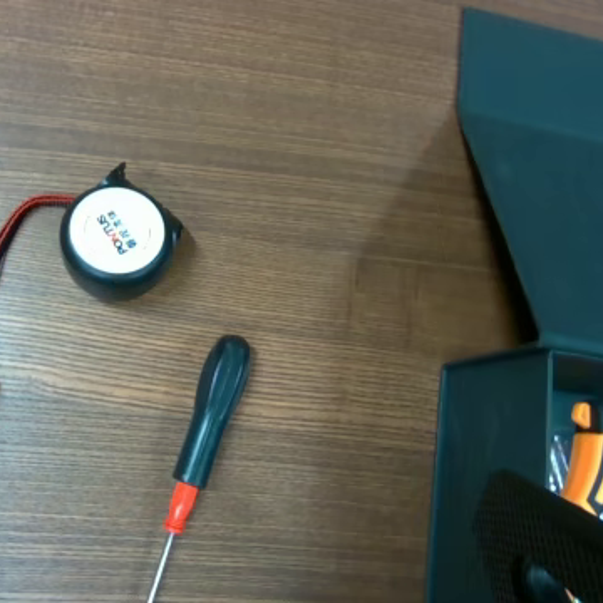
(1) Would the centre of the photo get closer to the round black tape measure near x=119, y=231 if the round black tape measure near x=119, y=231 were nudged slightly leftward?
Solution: no
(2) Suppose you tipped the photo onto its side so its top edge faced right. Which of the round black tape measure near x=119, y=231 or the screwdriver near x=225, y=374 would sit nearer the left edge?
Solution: the screwdriver
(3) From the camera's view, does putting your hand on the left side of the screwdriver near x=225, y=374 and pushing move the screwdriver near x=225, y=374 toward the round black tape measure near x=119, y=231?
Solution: no
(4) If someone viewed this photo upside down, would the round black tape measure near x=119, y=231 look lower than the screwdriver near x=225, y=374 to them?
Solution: yes
